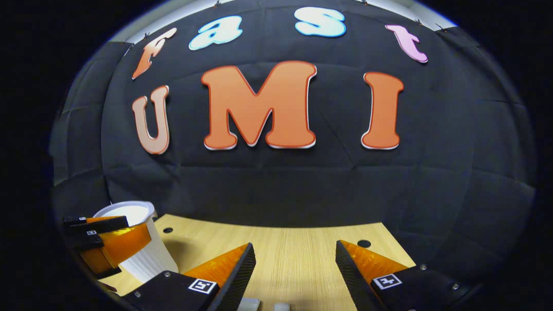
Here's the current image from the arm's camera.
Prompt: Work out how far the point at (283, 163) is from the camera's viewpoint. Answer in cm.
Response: It's about 43.4cm away.

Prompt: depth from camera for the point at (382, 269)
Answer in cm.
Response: That's 6.6cm.

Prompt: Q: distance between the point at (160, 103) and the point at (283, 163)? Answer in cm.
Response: It's about 44.8cm.

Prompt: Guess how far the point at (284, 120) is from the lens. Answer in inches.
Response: It's 15.7in away.

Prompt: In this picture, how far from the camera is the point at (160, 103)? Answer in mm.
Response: I'd say 410mm.

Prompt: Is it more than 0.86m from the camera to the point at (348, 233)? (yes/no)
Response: No.

